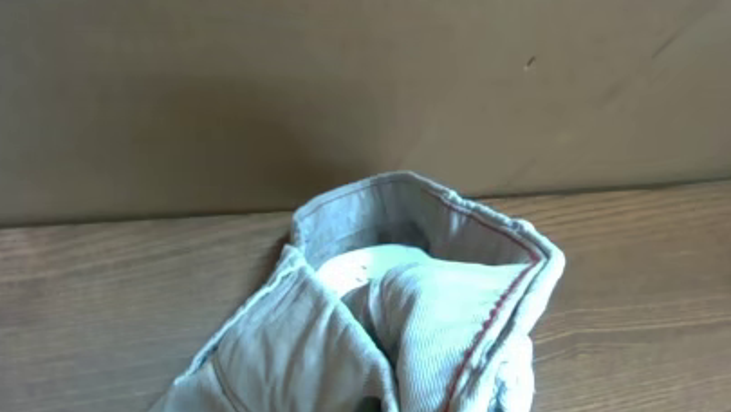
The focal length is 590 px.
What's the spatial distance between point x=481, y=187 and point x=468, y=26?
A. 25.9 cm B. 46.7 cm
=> A.
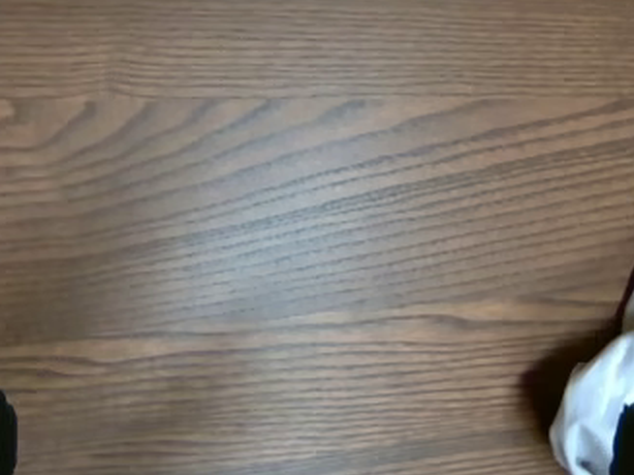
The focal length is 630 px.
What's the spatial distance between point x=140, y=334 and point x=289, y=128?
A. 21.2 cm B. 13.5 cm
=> B.
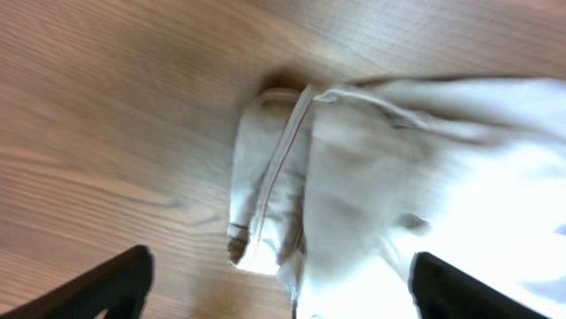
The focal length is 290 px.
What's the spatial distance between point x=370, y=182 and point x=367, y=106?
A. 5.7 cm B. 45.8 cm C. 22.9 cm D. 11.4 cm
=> A.
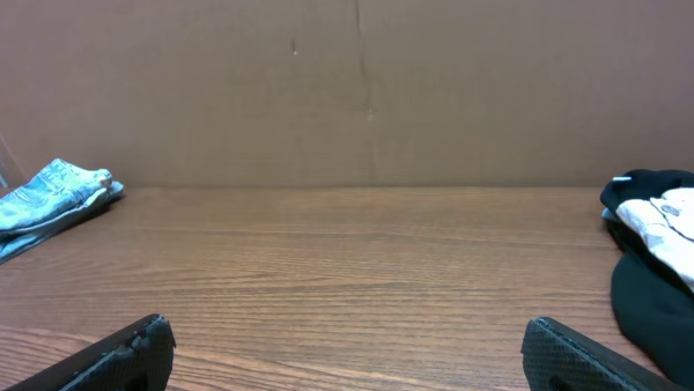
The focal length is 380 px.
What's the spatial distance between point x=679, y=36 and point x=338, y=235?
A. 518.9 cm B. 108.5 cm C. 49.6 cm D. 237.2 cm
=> C.
